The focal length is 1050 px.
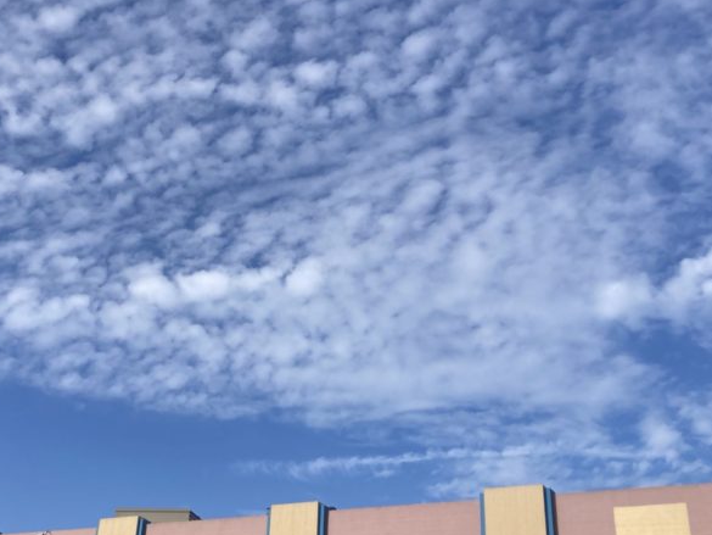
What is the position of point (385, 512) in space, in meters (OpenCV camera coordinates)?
(0.84, 7.55, 33.42)

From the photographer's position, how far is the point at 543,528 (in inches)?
1212

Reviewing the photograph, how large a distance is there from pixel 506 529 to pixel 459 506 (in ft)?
5.72

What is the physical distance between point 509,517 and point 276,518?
7.69 meters

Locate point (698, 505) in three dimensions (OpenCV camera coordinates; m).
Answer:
(9.04, 6.27, 29.56)

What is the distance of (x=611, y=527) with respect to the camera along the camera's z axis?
99.3ft

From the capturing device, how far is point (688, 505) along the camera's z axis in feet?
97.4

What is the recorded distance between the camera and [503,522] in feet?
103

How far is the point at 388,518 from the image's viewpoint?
3326 centimetres

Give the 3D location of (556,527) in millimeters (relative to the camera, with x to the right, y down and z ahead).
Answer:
(5585, 7260, 30896)

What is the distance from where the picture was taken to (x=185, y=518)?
4374 cm

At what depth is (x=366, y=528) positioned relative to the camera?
33.4 meters

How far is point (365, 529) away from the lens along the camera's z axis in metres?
33.4

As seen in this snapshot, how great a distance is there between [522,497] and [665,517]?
3.87 metres

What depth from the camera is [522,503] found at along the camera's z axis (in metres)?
31.4

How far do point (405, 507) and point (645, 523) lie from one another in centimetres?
710
